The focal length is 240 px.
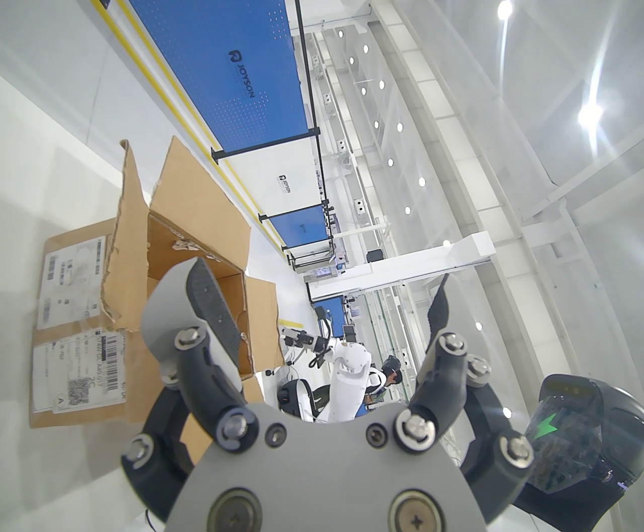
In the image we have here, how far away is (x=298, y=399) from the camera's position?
8.360ft

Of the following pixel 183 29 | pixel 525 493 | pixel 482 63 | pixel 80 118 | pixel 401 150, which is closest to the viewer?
pixel 525 493

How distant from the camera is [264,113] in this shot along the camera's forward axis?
7.117ft

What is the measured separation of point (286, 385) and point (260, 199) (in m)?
2.41

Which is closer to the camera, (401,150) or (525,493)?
(525,493)

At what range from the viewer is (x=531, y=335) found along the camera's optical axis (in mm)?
4206

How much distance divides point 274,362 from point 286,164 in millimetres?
2647

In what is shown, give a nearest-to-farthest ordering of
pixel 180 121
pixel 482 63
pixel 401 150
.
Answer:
1. pixel 180 121
2. pixel 482 63
3. pixel 401 150

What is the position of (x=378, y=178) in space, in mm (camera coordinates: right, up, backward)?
(1524, 2658, -7310)

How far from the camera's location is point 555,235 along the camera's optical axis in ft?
13.40

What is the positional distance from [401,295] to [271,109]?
6.12 m

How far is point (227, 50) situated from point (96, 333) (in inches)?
87.78

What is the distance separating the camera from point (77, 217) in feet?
1.16

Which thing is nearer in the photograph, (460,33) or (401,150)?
(460,33)

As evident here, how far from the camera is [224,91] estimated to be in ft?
6.39

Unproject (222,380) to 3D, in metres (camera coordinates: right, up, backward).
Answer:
(-0.035, -0.037, -0.077)

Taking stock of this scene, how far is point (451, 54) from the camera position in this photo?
4839 mm

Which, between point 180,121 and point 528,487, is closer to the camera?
point 528,487

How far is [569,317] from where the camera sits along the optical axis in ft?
13.38

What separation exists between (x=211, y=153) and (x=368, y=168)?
5.75m

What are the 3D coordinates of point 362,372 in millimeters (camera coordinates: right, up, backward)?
(104, -324, -729)

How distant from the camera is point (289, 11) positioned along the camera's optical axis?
159.9 cm

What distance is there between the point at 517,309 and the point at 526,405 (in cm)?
217.2
